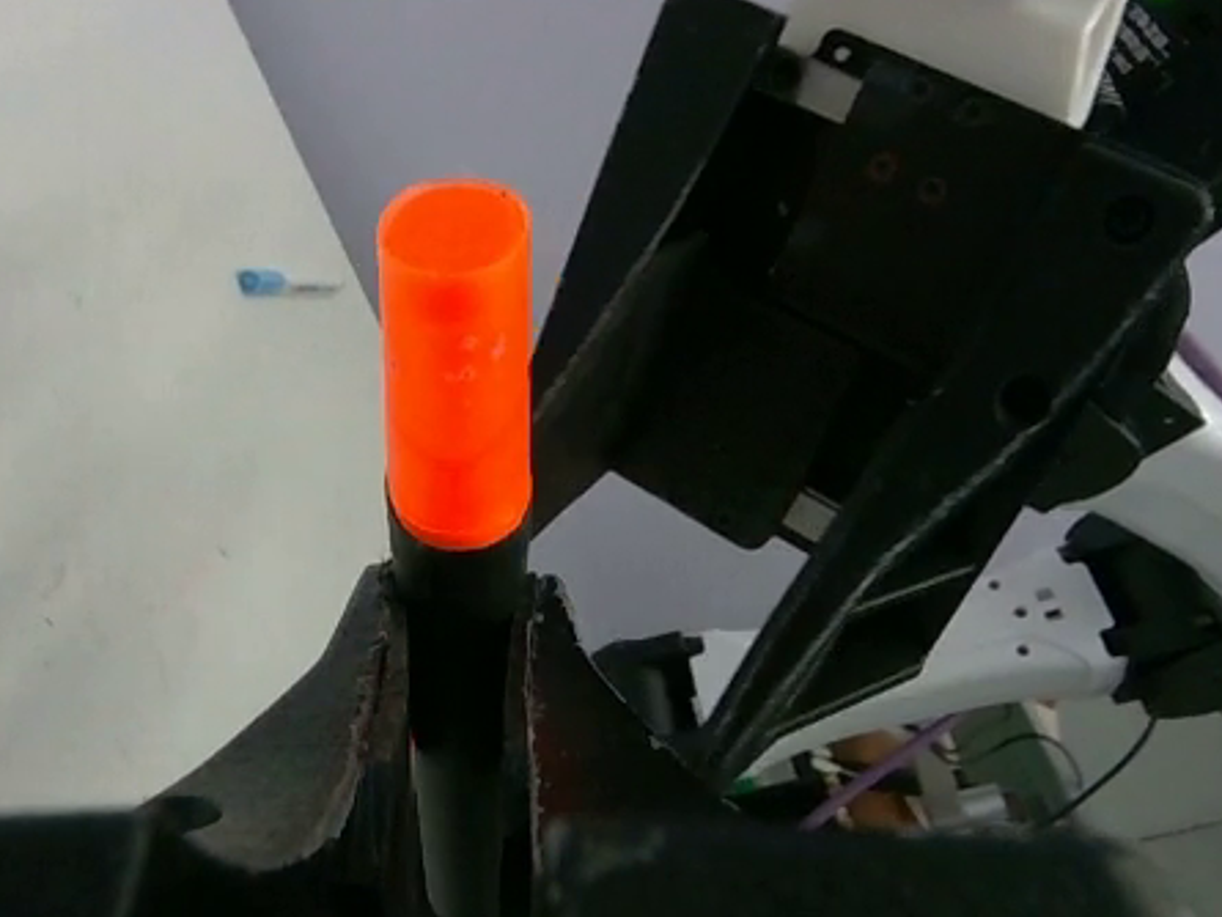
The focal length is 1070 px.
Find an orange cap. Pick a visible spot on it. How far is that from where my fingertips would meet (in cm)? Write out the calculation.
Where the fingertips would meet: pixel (490, 583), depth ≈ 14.8 cm
Orange cap: pixel (457, 240), depth ≈ 10.5 cm
Ahead = object depth - fingertip depth = 10.5 - 14.8 = -4.3 cm
Right of the fingertips ≈ -0.1 cm
Down from the fingertips ≈ -4.1 cm
Straight-line distance = √(ahead² + right² + down²) = √((-4.3)² + (-0.1)² + (-4.1)²) = 5.9 cm
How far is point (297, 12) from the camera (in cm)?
69.0
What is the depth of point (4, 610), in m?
0.314
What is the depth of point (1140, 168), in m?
0.165
